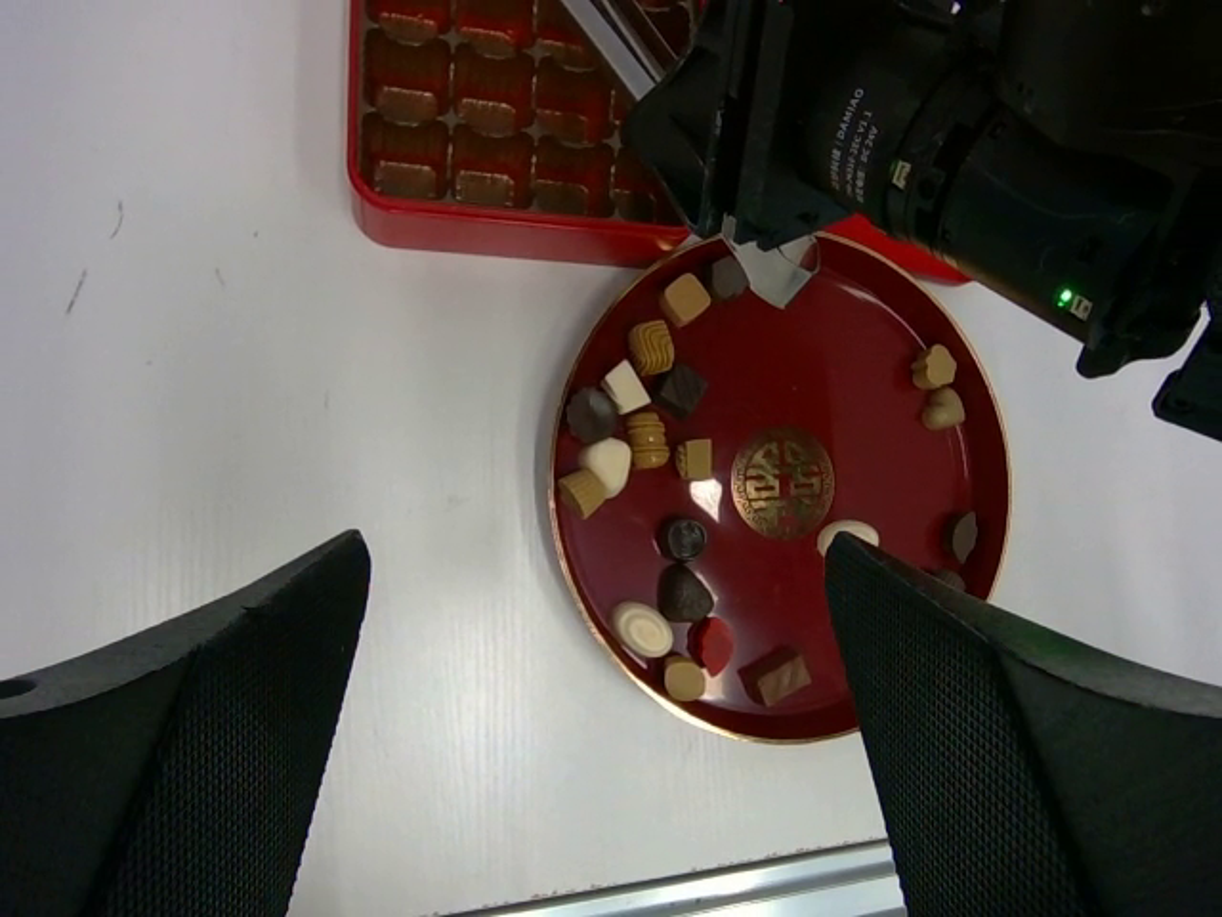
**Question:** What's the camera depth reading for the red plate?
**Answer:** Roughly 47.2 centimetres.

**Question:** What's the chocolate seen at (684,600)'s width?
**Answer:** Roughly 3.3 centimetres.

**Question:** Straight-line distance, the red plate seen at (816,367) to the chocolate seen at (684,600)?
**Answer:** Roughly 17.1 centimetres.

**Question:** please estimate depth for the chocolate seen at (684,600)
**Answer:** Roughly 42.2 centimetres.

